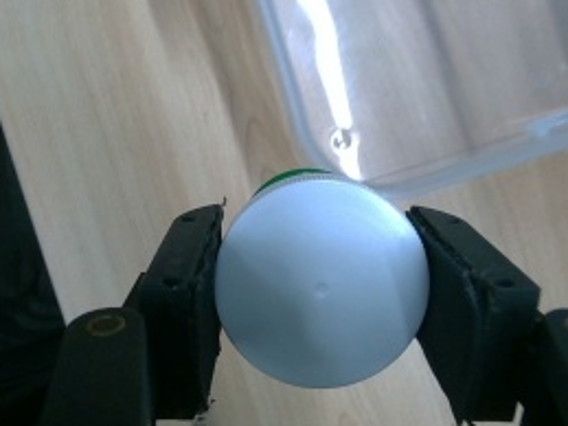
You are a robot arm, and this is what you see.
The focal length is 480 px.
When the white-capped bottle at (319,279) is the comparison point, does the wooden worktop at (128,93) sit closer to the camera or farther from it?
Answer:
farther
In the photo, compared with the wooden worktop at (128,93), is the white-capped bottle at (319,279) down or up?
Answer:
down
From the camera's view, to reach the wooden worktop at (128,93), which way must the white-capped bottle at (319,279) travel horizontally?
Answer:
left
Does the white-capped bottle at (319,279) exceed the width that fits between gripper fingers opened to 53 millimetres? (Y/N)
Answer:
N
